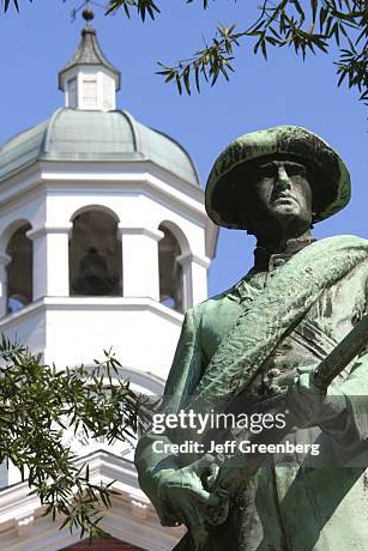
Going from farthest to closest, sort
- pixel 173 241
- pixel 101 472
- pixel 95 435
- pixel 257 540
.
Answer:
pixel 173 241, pixel 101 472, pixel 95 435, pixel 257 540

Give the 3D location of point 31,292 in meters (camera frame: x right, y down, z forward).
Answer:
(-2.77, 0.32, 37.36)

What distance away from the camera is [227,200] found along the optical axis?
6582 millimetres

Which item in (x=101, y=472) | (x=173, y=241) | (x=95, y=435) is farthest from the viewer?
(x=173, y=241)

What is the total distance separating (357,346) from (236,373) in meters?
0.49

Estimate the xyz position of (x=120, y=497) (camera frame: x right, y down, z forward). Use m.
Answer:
(-0.84, 2.95, 27.19)

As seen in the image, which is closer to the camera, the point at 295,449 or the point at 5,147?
the point at 295,449

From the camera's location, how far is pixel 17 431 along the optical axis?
42.5 feet

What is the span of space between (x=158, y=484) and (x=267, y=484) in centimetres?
31

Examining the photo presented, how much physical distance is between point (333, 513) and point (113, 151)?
31.4 metres

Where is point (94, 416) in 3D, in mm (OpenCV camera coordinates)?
(-585, 917, 13341)

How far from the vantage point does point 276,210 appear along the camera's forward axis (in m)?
6.37

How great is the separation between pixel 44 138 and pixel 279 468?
31.7m

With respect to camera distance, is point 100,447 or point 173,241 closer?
point 100,447

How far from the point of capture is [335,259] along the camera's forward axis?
6203 millimetres

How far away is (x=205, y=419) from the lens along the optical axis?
5966 millimetres

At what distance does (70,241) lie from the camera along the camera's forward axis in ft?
119

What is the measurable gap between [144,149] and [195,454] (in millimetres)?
31193

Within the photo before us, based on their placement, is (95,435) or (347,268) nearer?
(347,268)

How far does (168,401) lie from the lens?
6198 mm

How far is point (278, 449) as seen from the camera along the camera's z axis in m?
5.80

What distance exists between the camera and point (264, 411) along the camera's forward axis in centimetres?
591

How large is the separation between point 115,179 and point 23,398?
23132 mm
